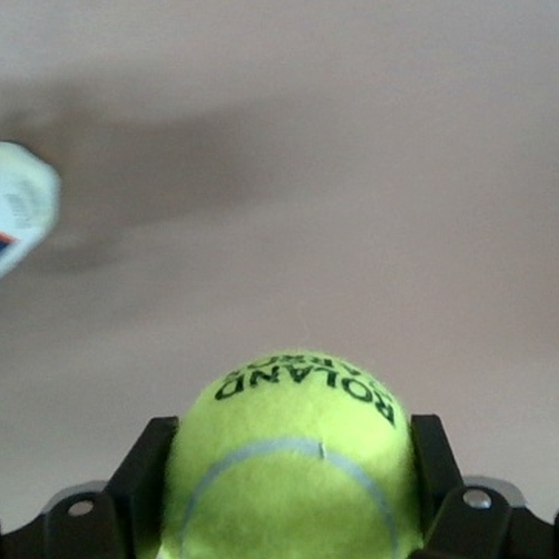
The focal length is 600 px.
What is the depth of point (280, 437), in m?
0.13
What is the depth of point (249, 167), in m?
0.43
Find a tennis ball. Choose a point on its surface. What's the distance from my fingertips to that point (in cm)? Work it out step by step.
Where the fingertips would meet: pixel (294, 440), depth ≈ 16.4 cm
Tennis ball: pixel (291, 468), depth ≈ 12.3 cm
Ahead = object depth - fingertip depth = 12.3 - 16.4 = -4.1 cm
Right of the fingertips ≈ 0.2 cm
Down from the fingertips ≈ -0.9 cm
Total distance = √(ahead² + right² + down²) = √((-4.1)² + 0.2² + (-0.9)²) = 4.2 cm
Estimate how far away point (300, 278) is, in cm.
46.7
